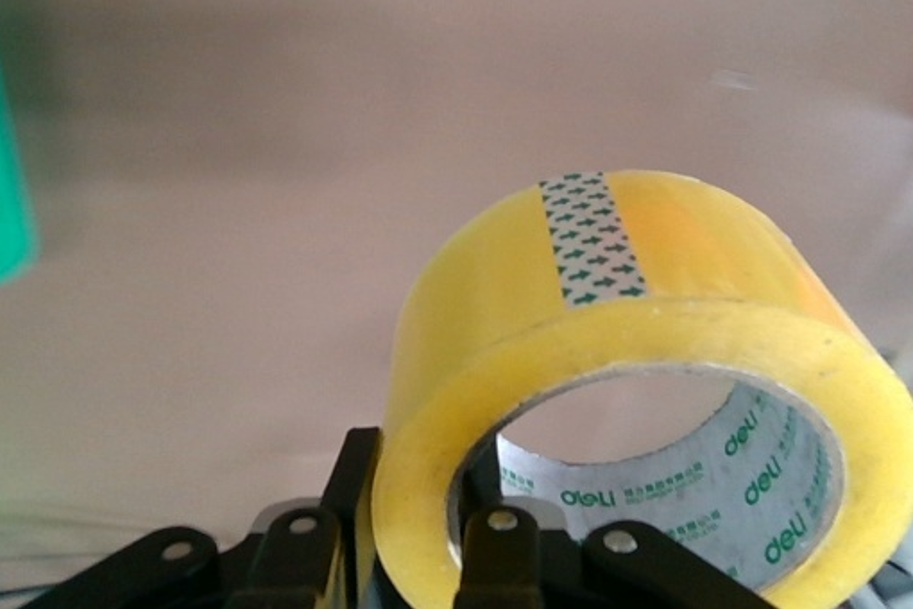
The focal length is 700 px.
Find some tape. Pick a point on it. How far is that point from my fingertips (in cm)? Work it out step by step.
Where the fingertips would meet: at (422, 467), depth ≈ 16.4 cm
Tape: at (597, 276), depth ≈ 11.9 cm
Forward = object depth − fingertip depth = 11.9 − 16.4 = -4.5 cm
Right of the fingertips ≈ 3.3 cm
Down from the fingertips ≈ -5.0 cm
Straight-line distance = √(forward² + right² + down²) = √((-4.5)² + 3.3² + (-5.0)²) = 7.5 cm
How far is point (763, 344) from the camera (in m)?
0.115
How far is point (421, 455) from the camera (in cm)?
12.7
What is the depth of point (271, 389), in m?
0.578
